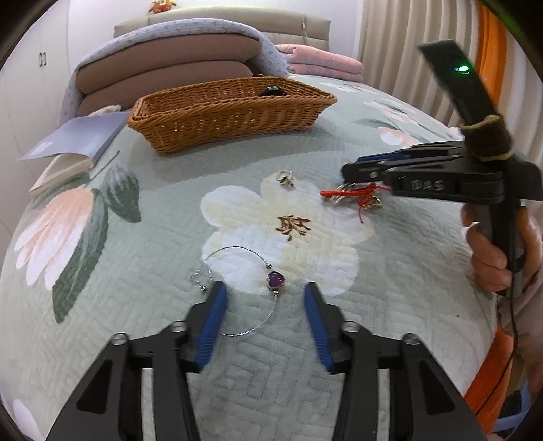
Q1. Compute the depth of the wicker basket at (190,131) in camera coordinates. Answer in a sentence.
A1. From the viewpoint of this photo, the wicker basket at (190,131) is 214 millimetres away.

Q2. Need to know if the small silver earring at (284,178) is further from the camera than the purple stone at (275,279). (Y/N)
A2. Y

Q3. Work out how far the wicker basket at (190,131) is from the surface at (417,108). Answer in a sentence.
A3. Going straight from the wicker basket at (190,131) to the surface at (417,108) covers 1995 millimetres.

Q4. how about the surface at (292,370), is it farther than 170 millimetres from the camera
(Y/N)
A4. N

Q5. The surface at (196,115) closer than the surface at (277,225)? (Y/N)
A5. N

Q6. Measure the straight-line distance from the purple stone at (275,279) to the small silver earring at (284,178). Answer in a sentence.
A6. The actual distance between the purple stone at (275,279) and the small silver earring at (284,178) is close to 113 millimetres.

